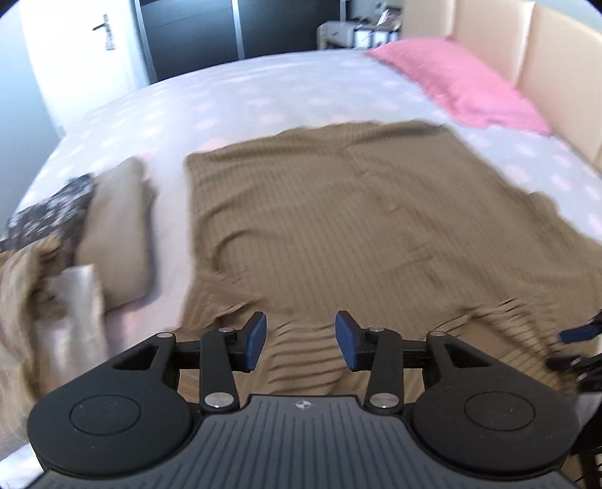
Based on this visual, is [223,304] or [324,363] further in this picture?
[223,304]

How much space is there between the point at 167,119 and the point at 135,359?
0.888 metres

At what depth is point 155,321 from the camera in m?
0.319

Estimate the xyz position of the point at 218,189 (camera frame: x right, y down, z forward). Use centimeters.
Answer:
(-14.2, -10.5, 44.4)

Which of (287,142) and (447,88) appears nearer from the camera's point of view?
(287,142)

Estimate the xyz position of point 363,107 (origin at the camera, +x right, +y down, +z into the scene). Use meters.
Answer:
(0.169, -0.409, 0.707)

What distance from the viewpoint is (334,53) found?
1.215 metres

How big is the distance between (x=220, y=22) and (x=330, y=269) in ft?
7.506

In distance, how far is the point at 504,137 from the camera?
63.3cm

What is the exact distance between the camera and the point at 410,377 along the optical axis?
0.255m

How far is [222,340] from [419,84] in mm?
1134

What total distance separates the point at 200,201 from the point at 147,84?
2.115 meters

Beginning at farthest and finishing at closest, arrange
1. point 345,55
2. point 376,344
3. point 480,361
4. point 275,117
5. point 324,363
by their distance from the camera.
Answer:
point 345,55 > point 275,117 > point 324,363 > point 376,344 > point 480,361

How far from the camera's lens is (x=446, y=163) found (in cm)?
51.4

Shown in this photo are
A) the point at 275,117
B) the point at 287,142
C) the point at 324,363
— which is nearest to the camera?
the point at 324,363

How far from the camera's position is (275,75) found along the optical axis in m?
0.946

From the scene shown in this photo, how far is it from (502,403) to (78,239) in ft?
1.550

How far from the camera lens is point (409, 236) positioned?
0.388m

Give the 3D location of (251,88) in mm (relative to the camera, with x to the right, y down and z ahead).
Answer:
(-183, -576, 853)

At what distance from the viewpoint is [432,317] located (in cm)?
30.4

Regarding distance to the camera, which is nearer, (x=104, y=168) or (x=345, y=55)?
(x=104, y=168)

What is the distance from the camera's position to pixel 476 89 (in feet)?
2.258

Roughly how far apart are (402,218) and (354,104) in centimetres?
48.6
